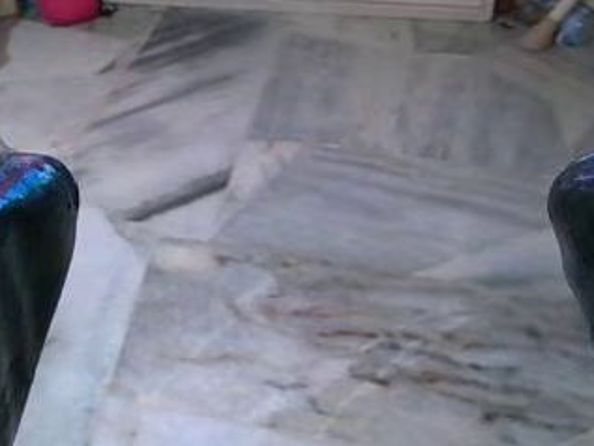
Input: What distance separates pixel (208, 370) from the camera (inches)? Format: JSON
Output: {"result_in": 41.3}
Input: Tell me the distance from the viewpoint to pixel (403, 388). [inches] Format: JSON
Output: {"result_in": 41.1}
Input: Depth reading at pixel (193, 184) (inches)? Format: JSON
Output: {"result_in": 52.5}
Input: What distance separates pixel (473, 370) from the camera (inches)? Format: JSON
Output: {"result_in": 42.1}
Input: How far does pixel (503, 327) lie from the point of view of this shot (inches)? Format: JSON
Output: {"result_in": 44.4}
